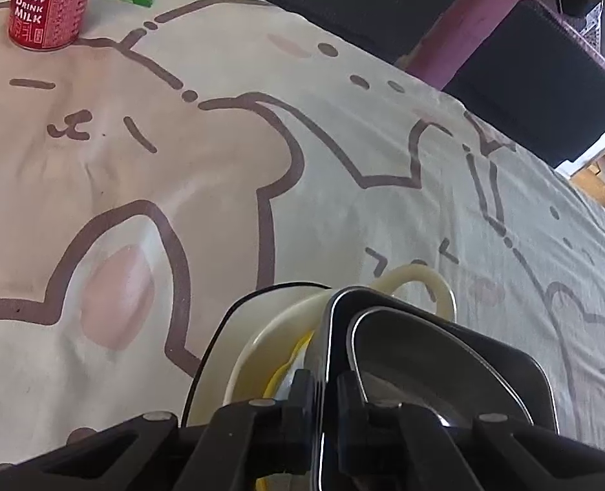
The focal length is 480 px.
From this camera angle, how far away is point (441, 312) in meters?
0.273

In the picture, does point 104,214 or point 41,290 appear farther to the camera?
point 104,214

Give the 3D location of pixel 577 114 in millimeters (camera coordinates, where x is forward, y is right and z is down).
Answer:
(969, 637, -317)

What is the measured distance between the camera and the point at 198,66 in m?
0.387

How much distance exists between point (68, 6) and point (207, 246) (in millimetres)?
215

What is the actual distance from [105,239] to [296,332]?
0.439ft

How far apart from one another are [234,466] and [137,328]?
0.196 m

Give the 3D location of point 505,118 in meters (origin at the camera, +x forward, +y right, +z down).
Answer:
(1.047, 0.476, -0.307)

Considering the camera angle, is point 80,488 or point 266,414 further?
point 266,414

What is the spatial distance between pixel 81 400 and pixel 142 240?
0.105m

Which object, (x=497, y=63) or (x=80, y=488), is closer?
(x=80, y=488)

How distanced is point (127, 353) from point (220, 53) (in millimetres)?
286

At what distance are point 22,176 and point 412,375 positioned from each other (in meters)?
0.251

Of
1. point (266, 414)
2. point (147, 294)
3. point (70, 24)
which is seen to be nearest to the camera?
point (266, 414)

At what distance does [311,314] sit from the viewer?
0.222 m

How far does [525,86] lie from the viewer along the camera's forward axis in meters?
0.968

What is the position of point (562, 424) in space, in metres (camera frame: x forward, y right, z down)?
(0.366, 0.231, 0.159)

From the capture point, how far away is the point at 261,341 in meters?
0.210

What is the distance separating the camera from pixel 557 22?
0.873 meters

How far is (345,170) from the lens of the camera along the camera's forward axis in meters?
0.402

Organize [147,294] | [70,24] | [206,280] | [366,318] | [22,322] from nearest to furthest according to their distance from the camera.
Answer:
1. [366,318]
2. [22,322]
3. [147,294]
4. [206,280]
5. [70,24]

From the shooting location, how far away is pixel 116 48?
13.98 inches

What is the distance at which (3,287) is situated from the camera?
225 mm
